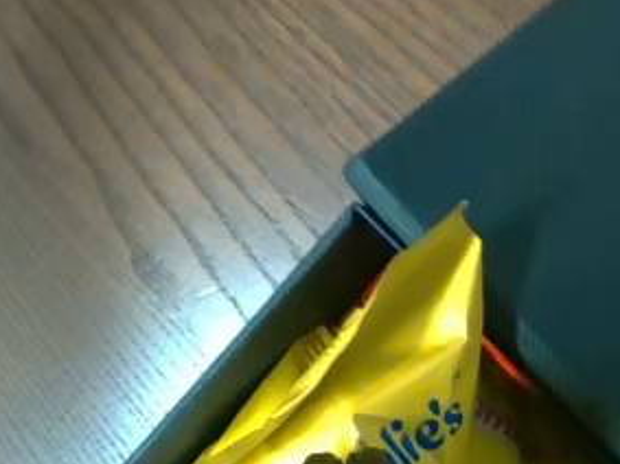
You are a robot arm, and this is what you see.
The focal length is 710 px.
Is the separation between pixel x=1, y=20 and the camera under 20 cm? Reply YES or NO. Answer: NO
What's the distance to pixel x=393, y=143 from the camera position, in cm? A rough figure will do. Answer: 12 cm, roughly.
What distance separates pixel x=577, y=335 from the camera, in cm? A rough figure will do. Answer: It's 11 cm away.
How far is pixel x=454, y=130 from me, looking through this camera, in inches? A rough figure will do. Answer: 5 in or so.
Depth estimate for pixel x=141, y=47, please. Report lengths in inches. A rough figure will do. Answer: Somewhere near 10 in.
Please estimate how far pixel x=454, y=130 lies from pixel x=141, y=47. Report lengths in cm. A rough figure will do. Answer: My estimate is 16 cm.
